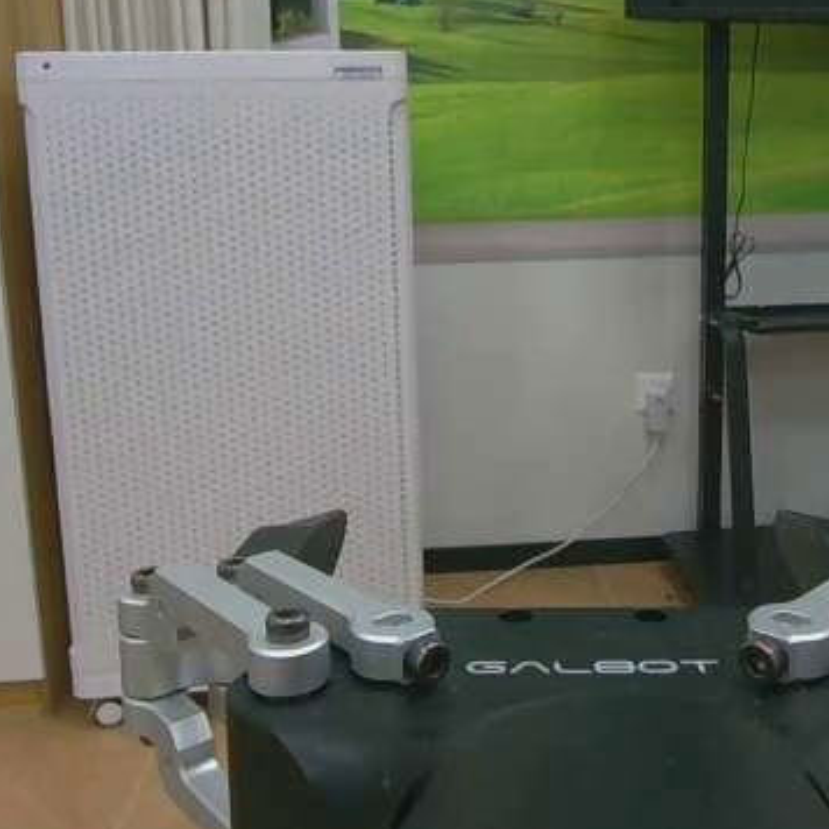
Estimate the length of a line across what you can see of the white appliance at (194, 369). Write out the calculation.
Actual span ≈ 55.6 cm
Endpoints: (48, 376), (415, 360)
Span in pixels = √((415 − 48)² + (376 − 360)²) = 367 px
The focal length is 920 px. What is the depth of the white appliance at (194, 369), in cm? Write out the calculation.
Distance = focal length × actual span / span in pixels = 920 × 55.6 / 367 = 139.4 cm
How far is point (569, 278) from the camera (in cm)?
195.7
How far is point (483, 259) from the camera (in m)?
1.933
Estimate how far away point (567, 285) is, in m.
1.959
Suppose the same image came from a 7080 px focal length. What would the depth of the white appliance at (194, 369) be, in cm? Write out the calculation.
Distance = focal length × actual span / span in pixels = 7080 × 55.6 / 367 = 1072.6 cm
